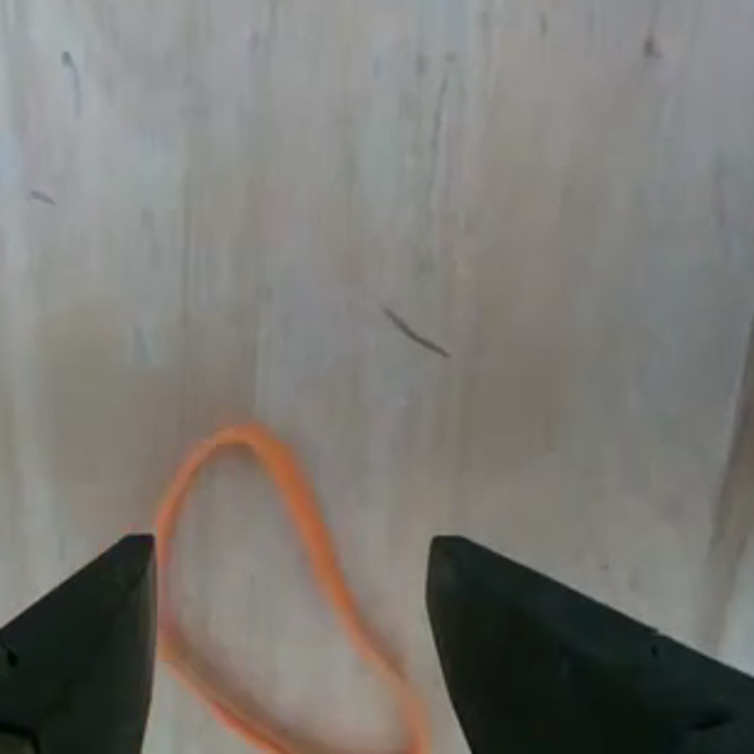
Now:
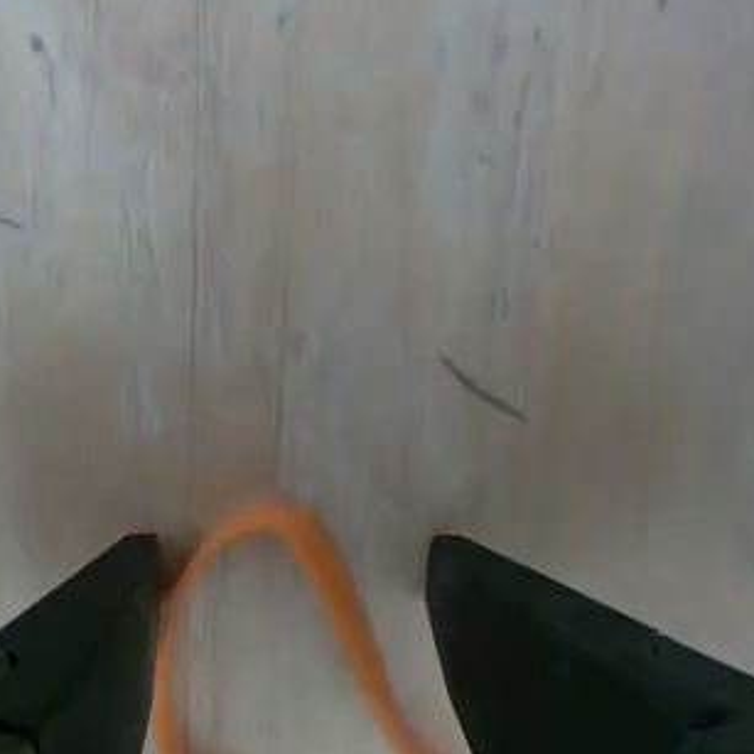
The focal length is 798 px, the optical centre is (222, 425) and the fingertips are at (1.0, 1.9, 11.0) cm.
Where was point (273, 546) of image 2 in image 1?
[251, 461]
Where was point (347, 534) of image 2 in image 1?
[310, 451]
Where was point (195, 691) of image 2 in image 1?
[186, 588]
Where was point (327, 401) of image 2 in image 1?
[292, 340]
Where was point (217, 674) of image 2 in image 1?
[204, 572]
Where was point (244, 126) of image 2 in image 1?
[226, 125]
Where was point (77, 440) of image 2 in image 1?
[93, 375]
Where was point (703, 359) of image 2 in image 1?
[589, 312]
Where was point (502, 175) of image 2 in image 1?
[426, 163]
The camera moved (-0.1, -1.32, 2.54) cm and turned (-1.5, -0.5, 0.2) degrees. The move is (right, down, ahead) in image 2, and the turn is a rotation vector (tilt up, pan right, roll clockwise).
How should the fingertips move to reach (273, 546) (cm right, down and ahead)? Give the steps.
Same point in image 1: (251, 461)
Lens distortion: small
Without the rotation = (251, 461) rotated by (1.5, 0.5, -0.2) degrees = (258, 440)
Disparity in y = 440 - 546 = -106 px
Pixels from centre = 440 - 425 = 15 px
Depth = (focal length · move down - pixels from centre · move ahead) / disparity = (798 · (-1.32) - 15 · 2.54) / (-106) = (-1053.36 - 38.1) / (-106) = -1091.46 / (-106) = 10.3 cm
Right of the camera = (x - centre x) · depth / focal length = (273 - 222) · 10.3 / 798 = 0.7 cm
Down from the camera = (y - centre y) · depth / focal length = (546 - 425) · 10.3 / 798 = 1.6 cm
From the fingertips = (right, down, depth) - fingertips = (0.7, 1.6, 10.3) - (1.0, 1.9, 11.0) = (-0.3, -0.3, -0.7) cm
Would the fingertips close on that exact spot? yes
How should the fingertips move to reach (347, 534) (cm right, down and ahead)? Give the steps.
Same point in image 1: (310, 451)
Lens distortion: small
Without the rotation = (310, 451) rotated by (1.5, 0.5, -0.2) degrees = (317, 430)
Disparity in y = 430 - 534 = -104 px
Pixels from centre = 430 - 425 = 5 px
Depth = (focal length · move down - pixels from centre · move ahead) / disparity = (798 · (-1.32) - 5 · 2.54) / (-104) = (-1053.36 - 12.7) / (-104) = -1066.06 / (-104) = 10.3 cm
Right of the camera = (x - centre x) · depth / focal length = (347 - 222) · 10.3 / 798 = 1.6 cm
Down from the camera = (y - centre y) · depth / focal length = (534 - 425) · 10.3 / 798 = 1.4 cm
From the fingertips = (right, down, depth) - fingertips = (1.6, 1.4, 10.3) - (1.0, 1.9, 11.0) = (0.6, -0.5, -0.7) cm
Would the fingertips close on that exact spot? yes
